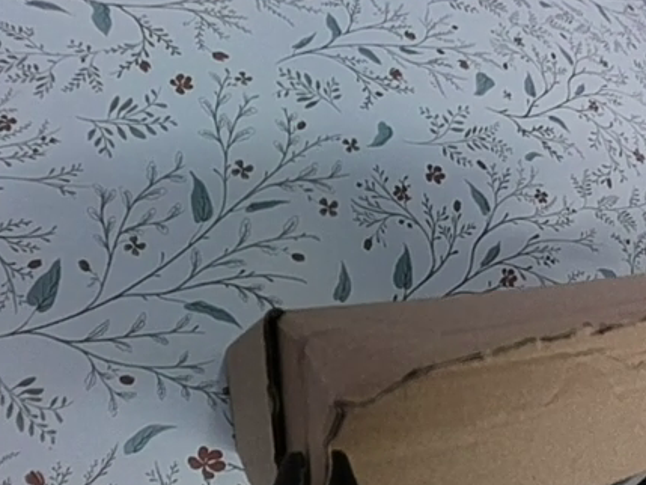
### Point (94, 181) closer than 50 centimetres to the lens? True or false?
True.

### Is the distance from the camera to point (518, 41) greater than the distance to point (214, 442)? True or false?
True.

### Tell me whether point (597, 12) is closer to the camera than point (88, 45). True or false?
False.

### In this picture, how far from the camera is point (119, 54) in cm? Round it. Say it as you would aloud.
Thirty-four centimetres.

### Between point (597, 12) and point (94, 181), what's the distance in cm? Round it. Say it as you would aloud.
Sixty-three centimetres.

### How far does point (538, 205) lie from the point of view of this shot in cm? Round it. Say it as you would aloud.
Forty centimetres.

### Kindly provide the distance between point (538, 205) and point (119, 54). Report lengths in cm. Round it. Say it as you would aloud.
Thirty-five centimetres.

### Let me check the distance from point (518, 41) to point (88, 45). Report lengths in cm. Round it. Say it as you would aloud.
Forty-one centimetres.

